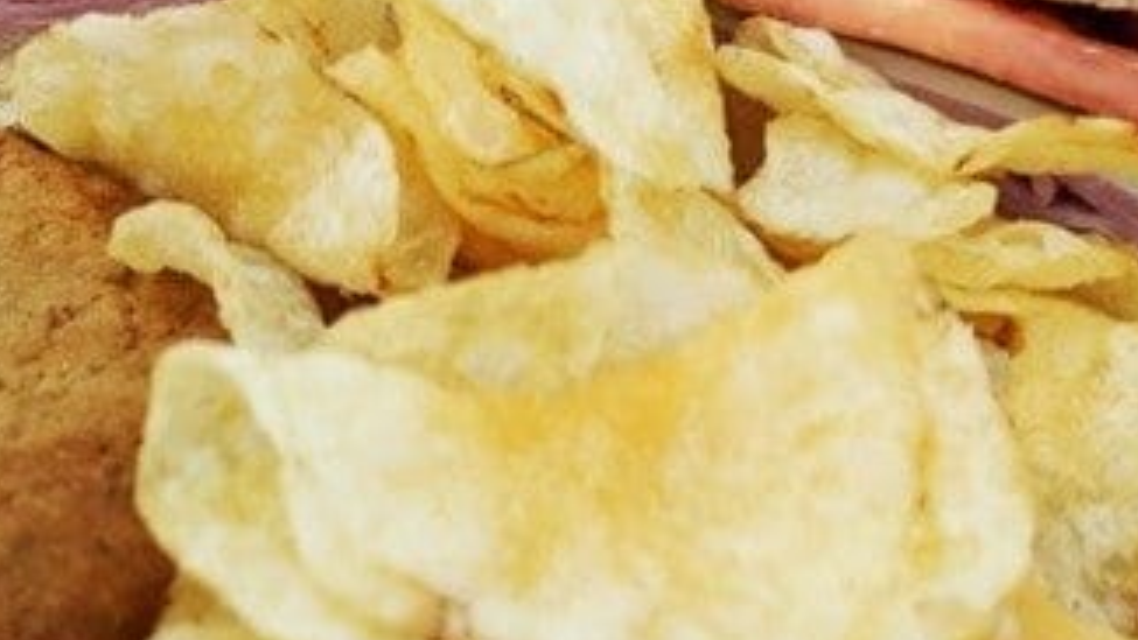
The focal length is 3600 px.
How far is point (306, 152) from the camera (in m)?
0.359
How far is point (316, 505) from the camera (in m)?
0.294
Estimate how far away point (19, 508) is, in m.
0.317
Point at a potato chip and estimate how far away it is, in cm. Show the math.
Position in the image: (632, 515)
Edge pixels: (141, 487), (1024, 536)
Span in pixels = √((1024 - 141)² + (536 - 487)²) = 884 px
Actual span ≈ 7.3 cm
Depth = focal length × actual span / span in pixels = 3600 × 7.3 / 884 = 29.7 cm
